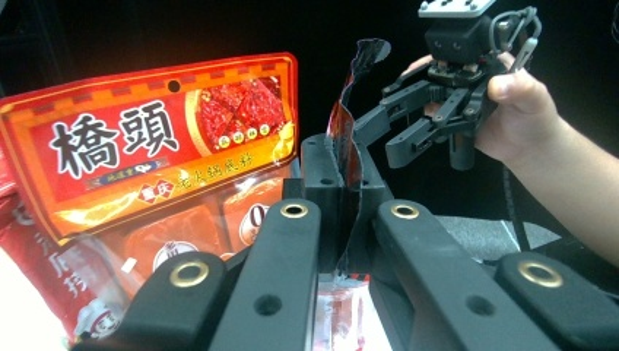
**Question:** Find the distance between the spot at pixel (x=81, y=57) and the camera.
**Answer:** 109.6 centimetres

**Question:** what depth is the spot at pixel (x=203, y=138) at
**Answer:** 22.1 centimetres

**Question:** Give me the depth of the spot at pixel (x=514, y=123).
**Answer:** 28.5 centimetres

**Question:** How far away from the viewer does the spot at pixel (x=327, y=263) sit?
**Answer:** 8.9 centimetres

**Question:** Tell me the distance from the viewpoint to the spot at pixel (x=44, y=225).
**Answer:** 17.3 centimetres

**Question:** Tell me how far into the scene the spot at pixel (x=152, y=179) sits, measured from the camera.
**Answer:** 20.5 centimetres

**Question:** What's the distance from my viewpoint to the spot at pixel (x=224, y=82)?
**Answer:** 22.2 centimetres

